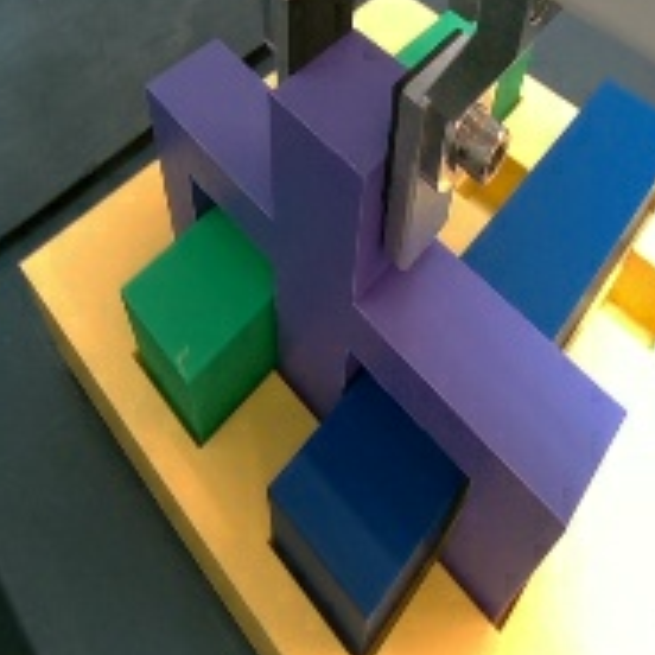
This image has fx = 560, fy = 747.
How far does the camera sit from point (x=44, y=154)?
The camera is 30 cm from point (x=44, y=154).
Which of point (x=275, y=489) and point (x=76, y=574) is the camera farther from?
Point (x=76, y=574), by depth.
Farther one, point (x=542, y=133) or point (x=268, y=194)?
Point (x=542, y=133) is the farther one.
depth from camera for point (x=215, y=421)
It's roughly 19 cm from the lens.
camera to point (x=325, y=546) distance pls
About 14 cm.
